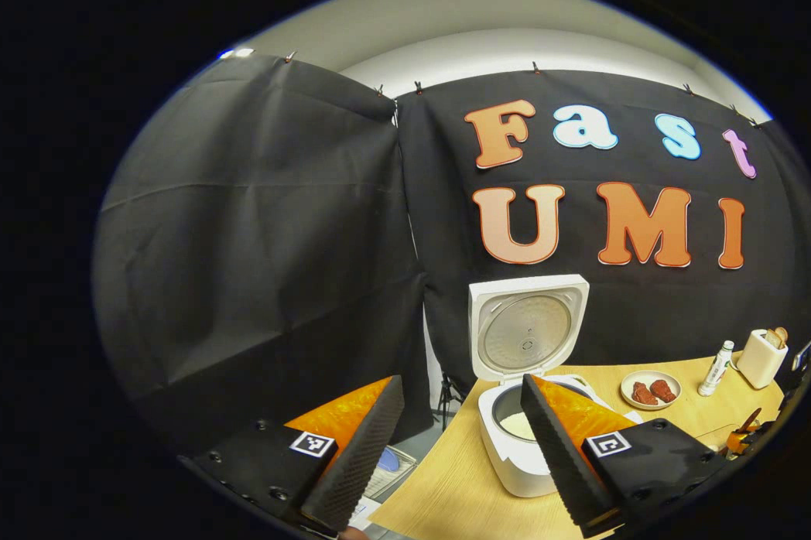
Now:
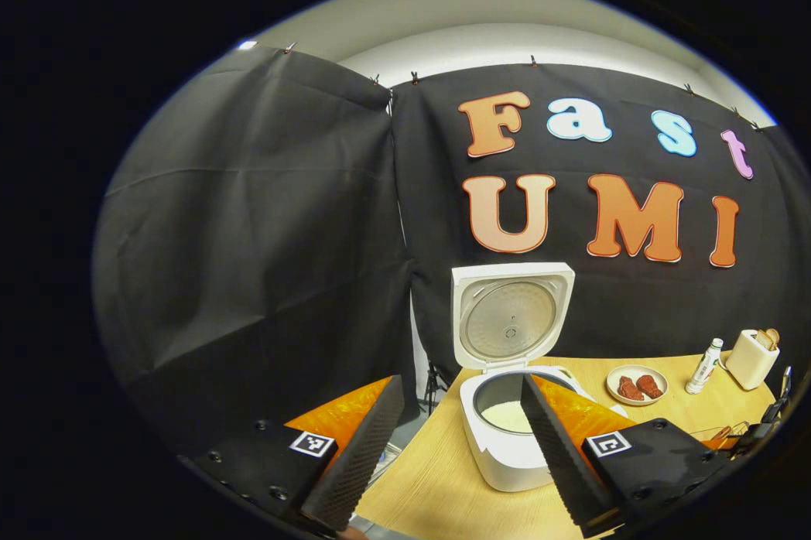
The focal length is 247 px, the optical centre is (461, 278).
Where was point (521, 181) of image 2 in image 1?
[530, 192]
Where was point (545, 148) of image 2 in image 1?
[553, 158]
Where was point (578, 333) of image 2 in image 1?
[591, 341]
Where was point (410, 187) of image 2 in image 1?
[420, 200]
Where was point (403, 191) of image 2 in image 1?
[413, 204]
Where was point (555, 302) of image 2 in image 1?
[570, 314]
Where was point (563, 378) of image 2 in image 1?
[578, 386]
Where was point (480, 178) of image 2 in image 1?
[489, 189]
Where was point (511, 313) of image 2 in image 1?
[527, 326]
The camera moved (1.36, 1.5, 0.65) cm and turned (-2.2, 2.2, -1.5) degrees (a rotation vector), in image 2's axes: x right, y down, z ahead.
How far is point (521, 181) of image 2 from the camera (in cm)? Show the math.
Same point in image 1: (530, 192)
Lens distortion: too large to triangulate
Estimated depth: about 78.1 cm
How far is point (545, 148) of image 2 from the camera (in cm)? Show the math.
Same point in image 1: (553, 158)
Lens distortion: too large to triangulate
Estimated depth: about 71.7 cm
